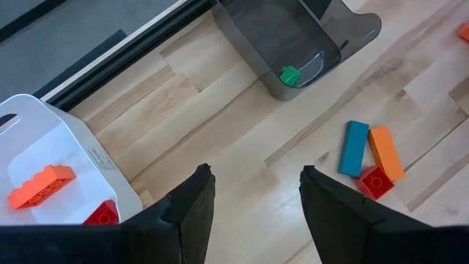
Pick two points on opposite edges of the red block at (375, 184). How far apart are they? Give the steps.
Physical size ≈ 3.6 cm
Edges: (364, 171), (383, 194)
Size in pixels = √((383 − 364)² + (194 − 171)²) = 30 px
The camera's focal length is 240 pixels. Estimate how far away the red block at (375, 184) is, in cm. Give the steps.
Depth = focal length × physical size ÷ size in pixels = 240 × 3.6 ÷ 30 = 28.8 cm
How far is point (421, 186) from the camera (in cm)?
31.7
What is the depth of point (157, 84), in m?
0.344
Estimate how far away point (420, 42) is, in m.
0.348
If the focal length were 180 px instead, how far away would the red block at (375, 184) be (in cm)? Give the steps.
Depth = focal length × physical size ÷ size in pixels = 180 × 3.6 ÷ 30 = 21.6 cm
